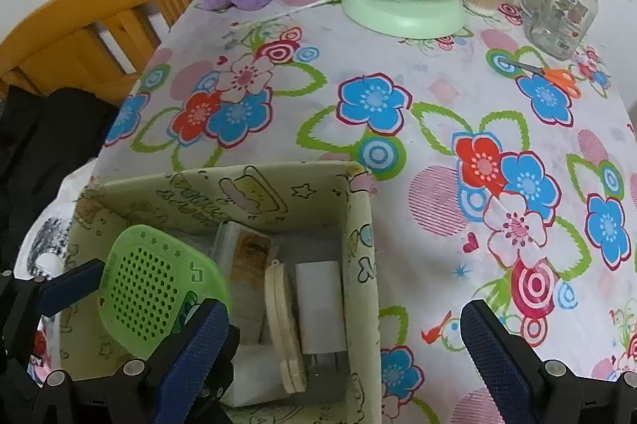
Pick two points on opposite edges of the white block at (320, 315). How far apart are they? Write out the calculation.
Physical size ≈ 5.5 cm
Edge pixels: (316, 262), (323, 354)
Apparent size = √((323 - 316)² + (354 - 262)²) = 92 px
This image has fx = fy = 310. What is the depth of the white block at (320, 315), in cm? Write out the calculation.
Distance = focal length × physical size / apparent size = 310 × 5.5 / 92 = 18.5 cm
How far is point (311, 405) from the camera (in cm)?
18.3
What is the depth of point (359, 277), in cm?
14.0
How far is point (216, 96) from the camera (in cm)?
30.5
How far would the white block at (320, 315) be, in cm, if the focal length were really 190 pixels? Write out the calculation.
Distance = focal length × physical size / apparent size = 190 × 5.5 / 92 = 11.4 cm
